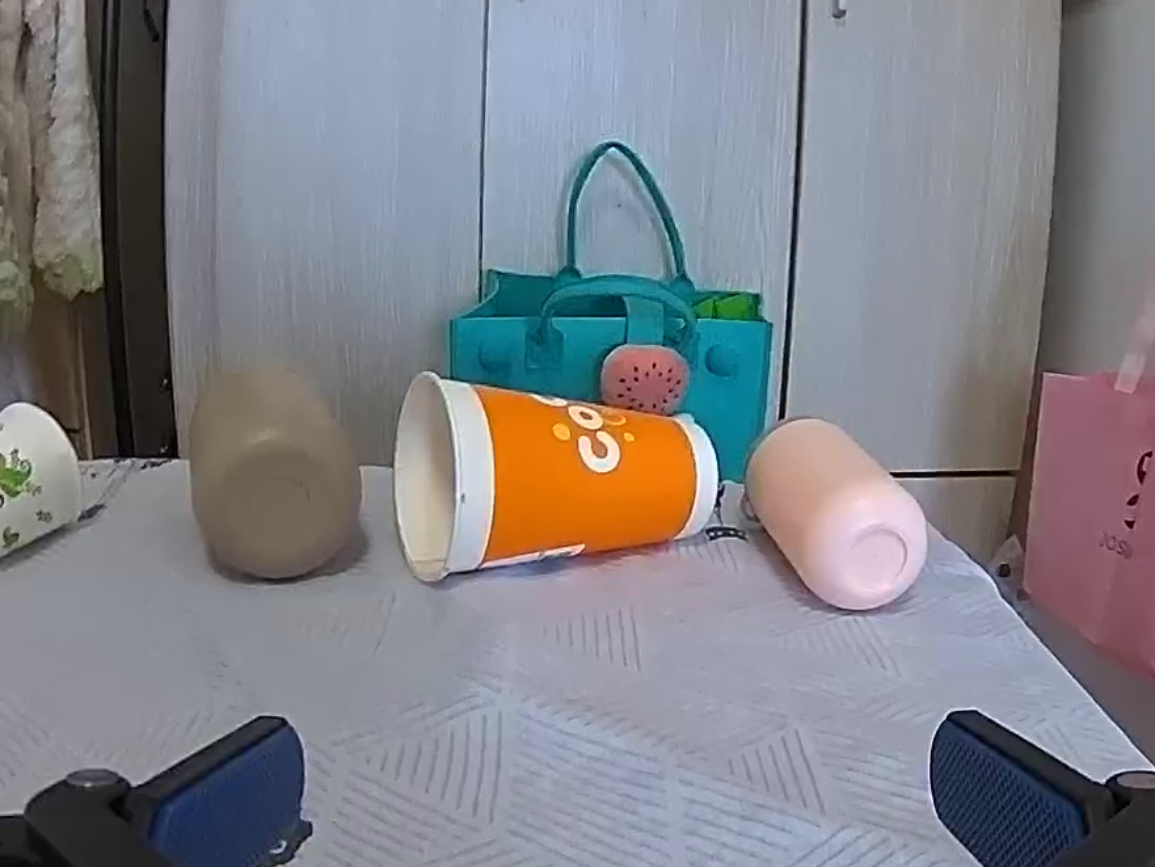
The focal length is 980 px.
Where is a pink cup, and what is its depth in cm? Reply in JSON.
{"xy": [851, 531], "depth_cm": 40.0}
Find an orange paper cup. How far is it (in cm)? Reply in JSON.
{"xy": [502, 479], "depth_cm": 39.9}
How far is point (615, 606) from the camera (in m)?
0.413
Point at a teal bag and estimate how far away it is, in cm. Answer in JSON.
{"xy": [538, 331], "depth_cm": 87.3}
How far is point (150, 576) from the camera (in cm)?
40.2
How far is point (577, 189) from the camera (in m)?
0.974
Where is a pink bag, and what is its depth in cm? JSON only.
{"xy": [1142, 484], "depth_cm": 87.3}
